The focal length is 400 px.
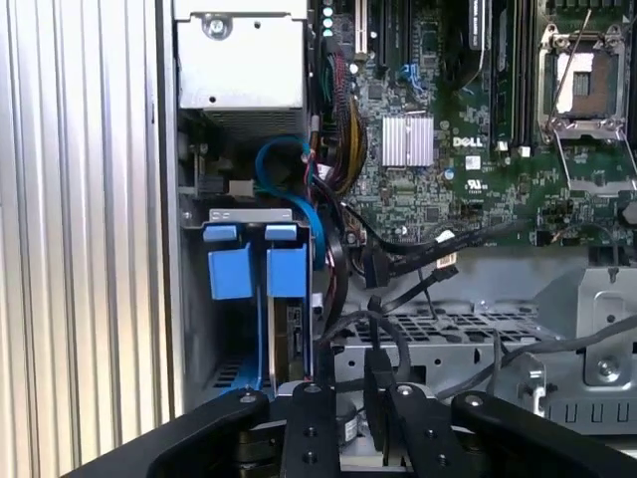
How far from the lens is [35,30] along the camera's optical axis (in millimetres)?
347

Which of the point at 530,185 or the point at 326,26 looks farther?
the point at 530,185

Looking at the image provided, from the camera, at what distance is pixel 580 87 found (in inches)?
13.37

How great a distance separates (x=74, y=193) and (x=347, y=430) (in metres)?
0.313

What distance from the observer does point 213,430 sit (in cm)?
9.5

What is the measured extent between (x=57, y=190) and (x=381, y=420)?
36.5 centimetres

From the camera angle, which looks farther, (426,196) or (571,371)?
(426,196)

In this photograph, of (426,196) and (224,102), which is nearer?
(224,102)

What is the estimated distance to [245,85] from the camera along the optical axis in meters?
0.195

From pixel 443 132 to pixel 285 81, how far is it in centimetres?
19.2

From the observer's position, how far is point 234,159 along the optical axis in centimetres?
26.7

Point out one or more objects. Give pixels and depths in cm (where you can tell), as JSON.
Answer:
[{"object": "motherboard", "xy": [468, 149], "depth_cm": 34.3}, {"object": "black wire", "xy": [374, 317]}]

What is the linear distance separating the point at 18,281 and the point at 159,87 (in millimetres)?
285

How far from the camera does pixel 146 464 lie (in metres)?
0.080

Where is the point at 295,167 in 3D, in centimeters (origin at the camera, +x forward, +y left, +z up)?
(29.0, 1.8, 5.5)

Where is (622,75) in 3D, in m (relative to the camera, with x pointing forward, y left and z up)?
(0.340, -0.265, 0.146)

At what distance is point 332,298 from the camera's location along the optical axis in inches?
10.38

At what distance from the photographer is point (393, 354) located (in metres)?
0.273
